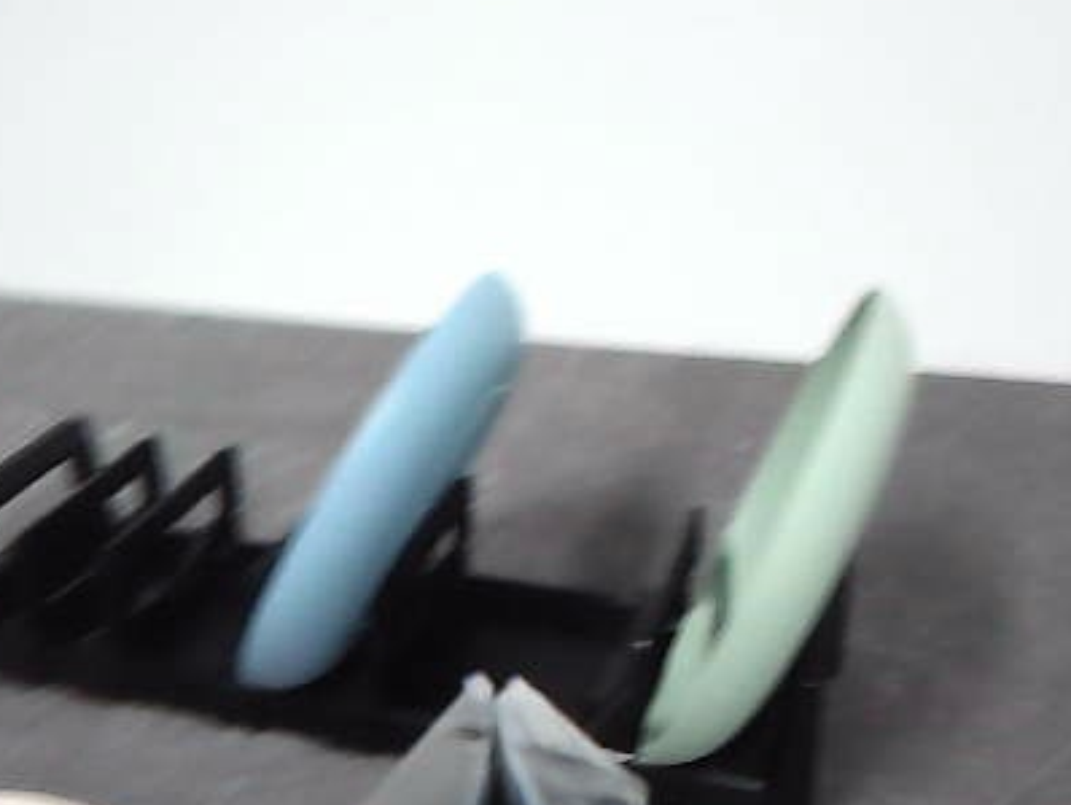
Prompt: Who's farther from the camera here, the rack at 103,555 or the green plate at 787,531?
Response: The rack.

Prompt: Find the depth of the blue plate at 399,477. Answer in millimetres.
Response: Approx. 419mm.

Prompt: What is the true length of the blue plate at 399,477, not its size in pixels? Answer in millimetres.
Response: Approx. 185mm.

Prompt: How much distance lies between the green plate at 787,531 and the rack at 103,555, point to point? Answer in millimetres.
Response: Approx. 292mm.

